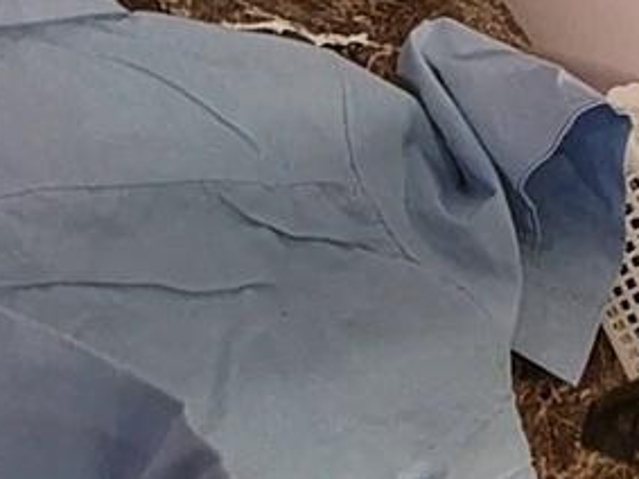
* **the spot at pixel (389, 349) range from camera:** 15.0 inches
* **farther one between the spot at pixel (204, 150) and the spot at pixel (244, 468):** The spot at pixel (204, 150)
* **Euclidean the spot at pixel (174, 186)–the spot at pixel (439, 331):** 6.1 inches
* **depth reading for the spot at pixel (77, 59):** 14.0 inches
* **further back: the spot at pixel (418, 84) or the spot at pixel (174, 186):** The spot at pixel (418, 84)
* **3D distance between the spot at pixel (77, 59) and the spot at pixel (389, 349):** 8.2 inches
